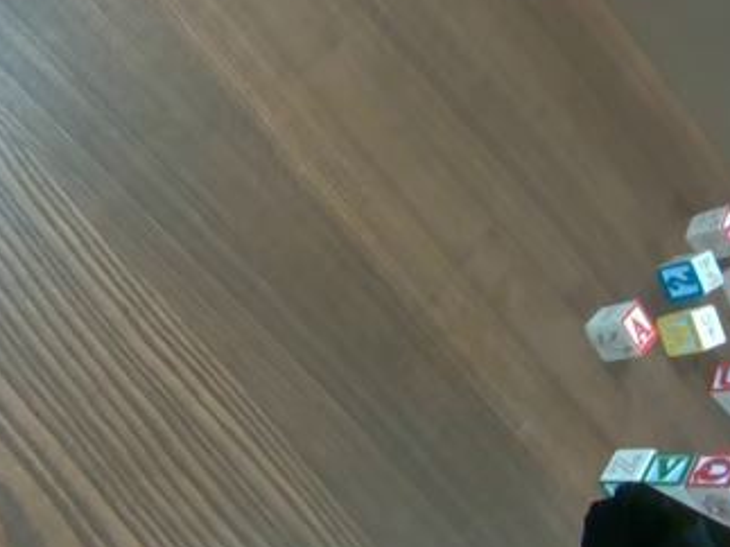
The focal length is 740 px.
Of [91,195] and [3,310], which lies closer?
[3,310]

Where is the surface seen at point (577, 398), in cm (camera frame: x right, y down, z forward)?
(14.2, 8.5, 52.8)

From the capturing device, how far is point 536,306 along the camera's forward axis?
20.73 inches

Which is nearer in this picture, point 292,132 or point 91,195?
point 91,195

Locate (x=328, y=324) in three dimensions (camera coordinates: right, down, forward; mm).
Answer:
(-22, 29, 424)

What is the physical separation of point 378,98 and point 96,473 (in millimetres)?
295

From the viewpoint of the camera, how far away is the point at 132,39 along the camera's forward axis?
1.289ft

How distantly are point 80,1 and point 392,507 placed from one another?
0.330 m

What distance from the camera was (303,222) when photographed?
430 mm

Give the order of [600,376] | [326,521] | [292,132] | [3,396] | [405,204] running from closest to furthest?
[3,396]
[326,521]
[292,132]
[405,204]
[600,376]

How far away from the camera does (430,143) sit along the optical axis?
1.661 ft

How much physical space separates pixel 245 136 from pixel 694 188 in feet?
1.420

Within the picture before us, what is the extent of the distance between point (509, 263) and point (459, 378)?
0.097m

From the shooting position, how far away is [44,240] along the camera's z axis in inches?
13.36

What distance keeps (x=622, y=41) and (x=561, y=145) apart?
152 mm

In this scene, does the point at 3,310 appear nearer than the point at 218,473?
Yes

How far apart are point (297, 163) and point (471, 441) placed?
0.200 meters

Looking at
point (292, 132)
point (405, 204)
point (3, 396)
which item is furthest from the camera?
point (405, 204)

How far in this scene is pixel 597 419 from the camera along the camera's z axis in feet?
1.754

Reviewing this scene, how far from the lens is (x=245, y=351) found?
15.32 inches

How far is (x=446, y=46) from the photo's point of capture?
0.540 metres

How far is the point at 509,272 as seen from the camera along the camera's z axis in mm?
520

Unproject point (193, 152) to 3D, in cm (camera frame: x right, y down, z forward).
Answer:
(-9.6, -6.7, 39.9)
